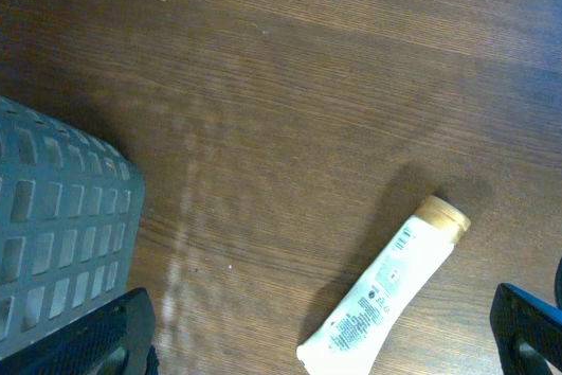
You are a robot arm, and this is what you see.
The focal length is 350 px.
### hmm, the grey perforated basket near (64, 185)... left of my hand or right?
Left

### hmm, the white tube near (339, 352)... left of my hand or right?
Right

### Compute the distance along the gripper's forward axis from the finger tips to the grey perforated basket.
5.5 in

